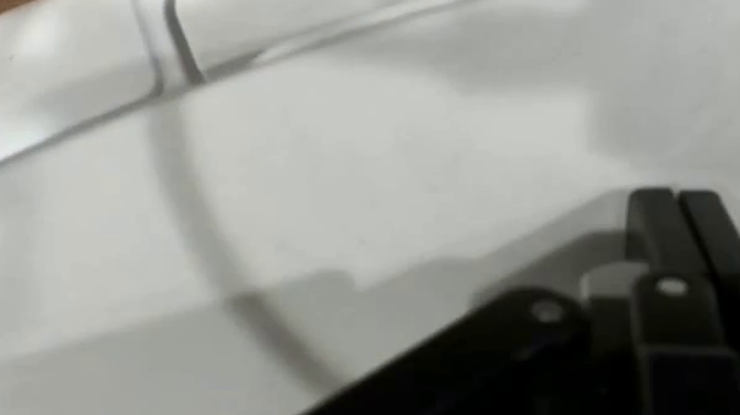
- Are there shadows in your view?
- Yes, there are several soft shadows.
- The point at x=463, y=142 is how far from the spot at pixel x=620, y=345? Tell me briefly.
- Roughly 0.062 meters in a straight line.
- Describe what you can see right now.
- I see a black gripper at the lower right over a smooth, pale surface with soft shadows across it, and a seam or edge running along the upper left.
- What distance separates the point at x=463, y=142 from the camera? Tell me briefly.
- It's 0.165 meters away.
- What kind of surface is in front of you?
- A smooth, whitish surface
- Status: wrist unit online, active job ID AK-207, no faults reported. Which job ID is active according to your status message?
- The active job ID is AK-207.
